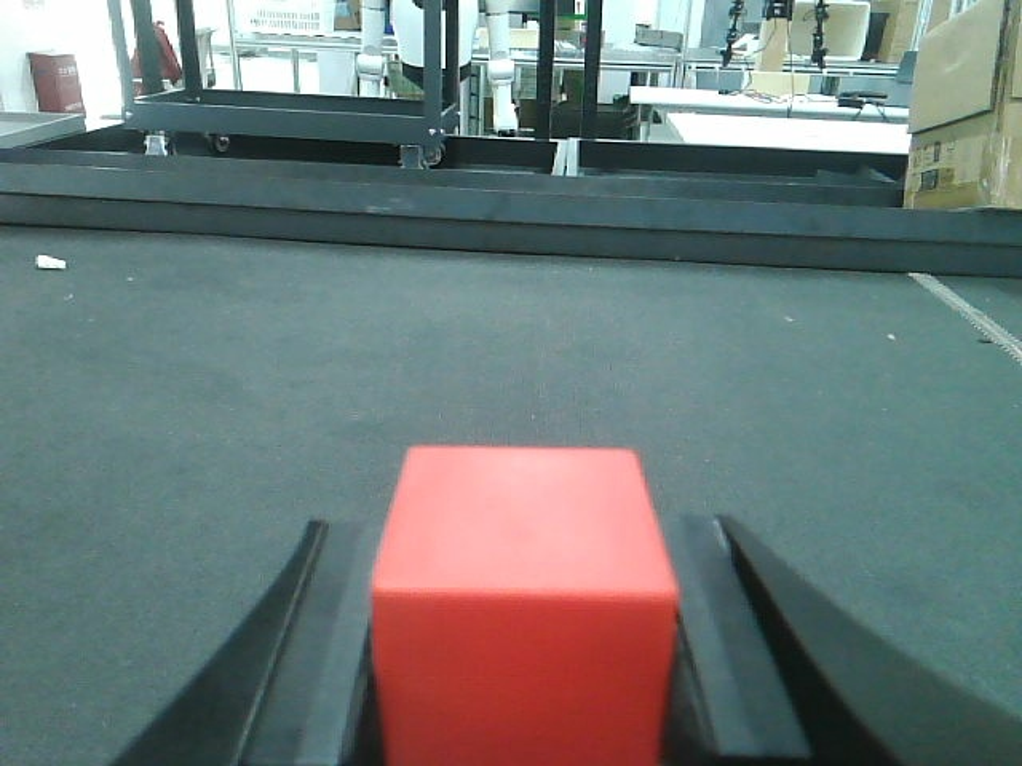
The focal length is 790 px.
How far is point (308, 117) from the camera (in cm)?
161.8
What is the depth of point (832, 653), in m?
0.08
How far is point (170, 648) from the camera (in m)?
0.39
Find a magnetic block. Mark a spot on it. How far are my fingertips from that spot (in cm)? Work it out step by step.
Where the fingertips would meet: at (511, 553), depth ≈ 12.0 cm
Magnetic block: at (527, 594), depth ≈ 8.5 cm
Ahead = object depth - fingertip depth = 8.5 - 12.0 = -3.5 cm
Right of the fingertips ≈ 0.2 cm
Down from the fingertips ≈ -0.4 cm
Straight-line distance = √(ahead² + right² + down²) = √((-3.5)² + 0.2² + (-0.4)²) = 3.5 cm
